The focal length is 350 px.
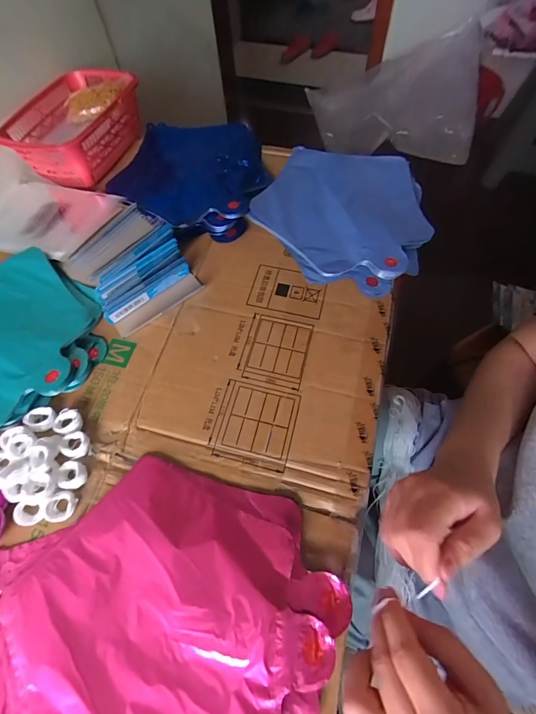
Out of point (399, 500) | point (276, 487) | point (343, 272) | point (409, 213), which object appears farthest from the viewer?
point (409, 213)

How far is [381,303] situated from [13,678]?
1.608 ft

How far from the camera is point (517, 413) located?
32.7 cm

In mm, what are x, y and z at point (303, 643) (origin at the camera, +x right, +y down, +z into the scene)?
(27, 216, 260)

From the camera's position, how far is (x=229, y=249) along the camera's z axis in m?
0.465

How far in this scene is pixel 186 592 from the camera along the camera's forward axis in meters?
0.283

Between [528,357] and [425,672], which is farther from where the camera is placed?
[528,357]

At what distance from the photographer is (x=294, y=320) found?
41.3 centimetres

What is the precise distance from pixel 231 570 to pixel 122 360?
24.4cm

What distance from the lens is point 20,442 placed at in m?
0.346

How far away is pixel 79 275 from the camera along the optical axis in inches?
17.62

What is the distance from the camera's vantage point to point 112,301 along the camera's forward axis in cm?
40.0

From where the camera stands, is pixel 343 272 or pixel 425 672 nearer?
pixel 425 672

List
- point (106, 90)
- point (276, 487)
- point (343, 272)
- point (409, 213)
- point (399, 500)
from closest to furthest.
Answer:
point (399, 500) → point (276, 487) → point (343, 272) → point (409, 213) → point (106, 90)

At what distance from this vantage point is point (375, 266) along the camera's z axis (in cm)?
43.9

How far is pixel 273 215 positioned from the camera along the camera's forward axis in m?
0.478

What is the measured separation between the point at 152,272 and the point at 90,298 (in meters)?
0.090

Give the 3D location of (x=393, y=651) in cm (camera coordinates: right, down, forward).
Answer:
(7.5, 17.5, 20.5)

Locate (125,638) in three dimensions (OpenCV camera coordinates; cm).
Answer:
(-11.3, 22.3, 27.3)

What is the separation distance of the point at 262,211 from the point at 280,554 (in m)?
0.416

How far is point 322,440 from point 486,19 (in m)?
2.494

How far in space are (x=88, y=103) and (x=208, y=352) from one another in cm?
48.0

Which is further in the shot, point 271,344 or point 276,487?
point 271,344
